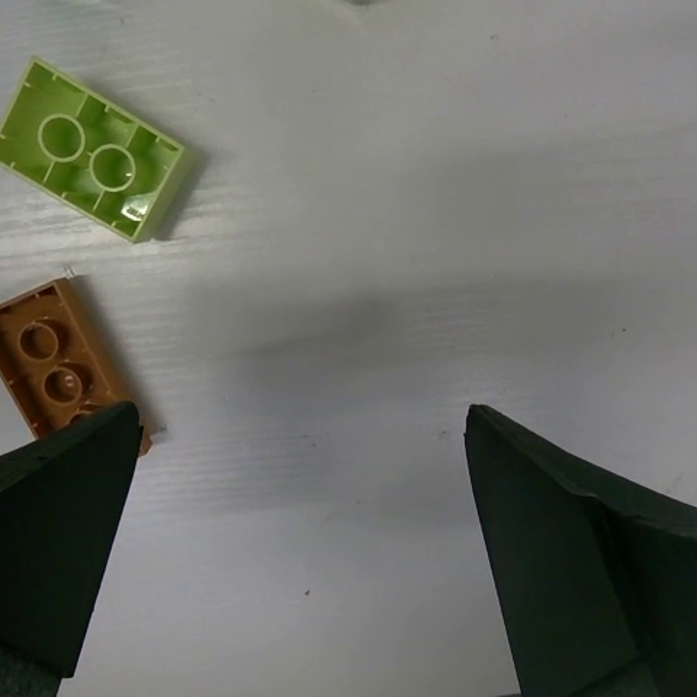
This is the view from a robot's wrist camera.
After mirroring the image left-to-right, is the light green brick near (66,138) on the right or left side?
Right

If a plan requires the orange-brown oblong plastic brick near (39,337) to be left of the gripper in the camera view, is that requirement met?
Yes

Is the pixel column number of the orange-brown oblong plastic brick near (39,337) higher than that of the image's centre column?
No

